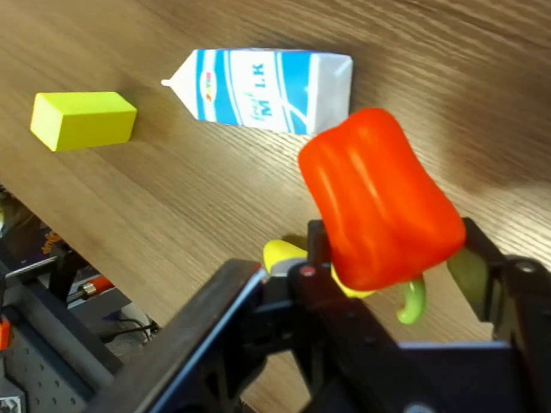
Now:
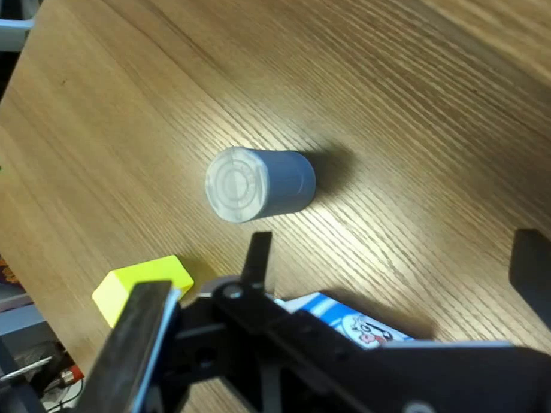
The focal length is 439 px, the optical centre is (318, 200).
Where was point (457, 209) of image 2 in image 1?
out of view
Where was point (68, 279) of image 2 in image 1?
[44, 168]
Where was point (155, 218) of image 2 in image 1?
[91, 64]
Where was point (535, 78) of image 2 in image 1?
out of view
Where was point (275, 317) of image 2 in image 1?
on the gripper
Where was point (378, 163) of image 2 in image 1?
out of view
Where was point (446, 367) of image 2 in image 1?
on the gripper
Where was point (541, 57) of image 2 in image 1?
out of view
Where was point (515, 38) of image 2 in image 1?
out of view
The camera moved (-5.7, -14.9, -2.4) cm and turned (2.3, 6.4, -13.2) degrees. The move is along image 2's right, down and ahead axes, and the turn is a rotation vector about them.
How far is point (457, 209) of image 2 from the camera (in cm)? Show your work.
In image 1: out of view, so can't triangulate
Depth ≈ 25.3 cm
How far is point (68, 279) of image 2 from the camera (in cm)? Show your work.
In image 1: (44, 168)
Lens distortion: small
Without the rotation = (44, 168) rotated by (-2.3, -6.4, 13.2) degrees = (-13, 112)
Parallax in y = 112 − 279 = -167 px
Pixels from centre = 112 − 200 = -88 px
Depth = (focal length × move down − pixels from centre × move ahead) / parallax = (439 × (-14.9) − (-88) × (-2.4)) / (-167) = (-6541.1 − 211.2) / (-167) = -6752.3 / (-167) = 40.4 cm
